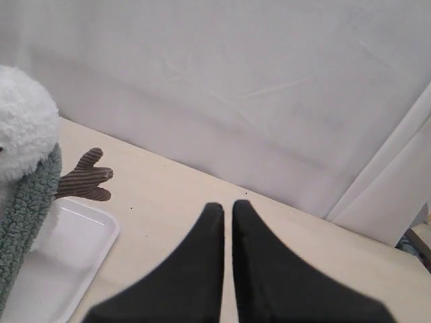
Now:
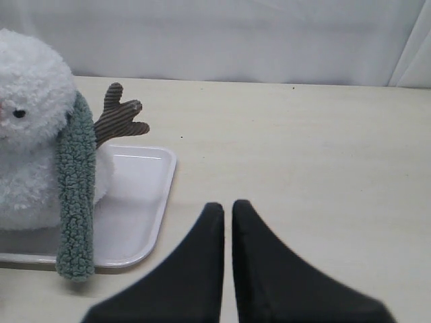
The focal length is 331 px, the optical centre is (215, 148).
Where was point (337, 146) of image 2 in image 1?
hidden
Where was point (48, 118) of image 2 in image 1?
[22, 161]
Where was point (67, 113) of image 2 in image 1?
[40, 160]
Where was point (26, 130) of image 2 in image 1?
out of view
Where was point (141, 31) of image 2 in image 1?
[128, 97]
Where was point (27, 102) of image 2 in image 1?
[10, 142]
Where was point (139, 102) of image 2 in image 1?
[111, 171]
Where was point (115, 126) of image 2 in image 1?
[79, 186]
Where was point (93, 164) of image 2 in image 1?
[43, 217]
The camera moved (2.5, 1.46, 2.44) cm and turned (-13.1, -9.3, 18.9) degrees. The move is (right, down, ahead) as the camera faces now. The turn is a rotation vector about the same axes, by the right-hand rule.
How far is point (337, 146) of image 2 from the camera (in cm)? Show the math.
Same point in image 1: hidden, so can't triangulate
Estimated depth ≈ 50.9 cm
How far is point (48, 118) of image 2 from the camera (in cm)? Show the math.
Same point in image 1: (22, 161)
Lens distortion: small
Without the rotation = (22, 161) rotated by (13.1, 9.3, -18.9) degrees = (89, 137)
Shift in x = 89 - 48 = 41 px
Pixels from centre = 89 - 215 = -126 px
Depth = (focal length · move right - pixels from centre · move ahead) / shift = (331 · 2.5 - (-126) · 2.44) / 41 = (827.5 - (-307.44)) / 41 = 1134.94 / 41 = 27.7 cm
